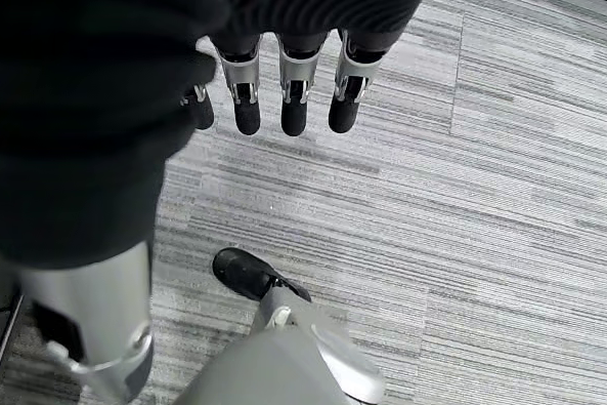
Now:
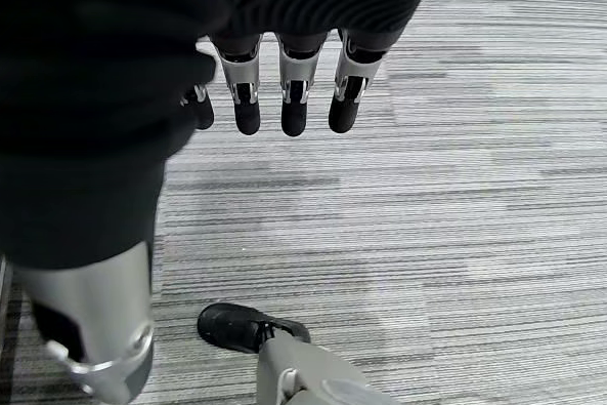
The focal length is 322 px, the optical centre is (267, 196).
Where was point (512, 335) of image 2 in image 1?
[498, 361]
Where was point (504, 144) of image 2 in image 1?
[548, 183]
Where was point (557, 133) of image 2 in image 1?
[602, 189]
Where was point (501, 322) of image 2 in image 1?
[491, 346]
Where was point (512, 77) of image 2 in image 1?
[576, 121]
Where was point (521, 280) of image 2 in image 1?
[523, 315]
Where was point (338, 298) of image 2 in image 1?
[346, 278]
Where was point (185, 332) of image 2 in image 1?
[200, 264]
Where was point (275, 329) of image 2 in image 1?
[283, 286]
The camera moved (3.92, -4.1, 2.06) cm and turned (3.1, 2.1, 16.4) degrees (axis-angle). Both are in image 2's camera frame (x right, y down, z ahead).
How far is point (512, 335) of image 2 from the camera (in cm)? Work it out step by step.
In image 1: (498, 361)
Lens distortion: small
Without the rotation = (498, 361) rotated by (-3.1, -2.1, -16.4) degrees = (525, 307)
Parallax in y = 307 - 335 = -28 px
Pixels from centre = 307 - 196 = 111 px
Depth = (focal length · move down - pixels from centre · move ahead) / parallax = (322 · (-4.1) - 111 · 2.06) / (-28) = (-1320.2 - 228.66) / (-28) = -1548.86 / (-28) = 55.3 cm
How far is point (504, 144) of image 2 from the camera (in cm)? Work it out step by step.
In image 1: (548, 183)
Lens distortion: small
Without the rotation = (548, 183) rotated by (-3.1, -2.1, -16.4) degrees = (514, 126)
Parallax in y = 126 - 144 = -18 px
Pixels from centre = 126 - 196 = -70 px
Depth = (focal length · move down - pixels from centre · move ahead) / parallax = (322 · (-4.1) - (-70) · 2.06) / (-18) = (-1320.2 - (-144.2)) / (-18) = -1176 / (-18) = 65.3 cm
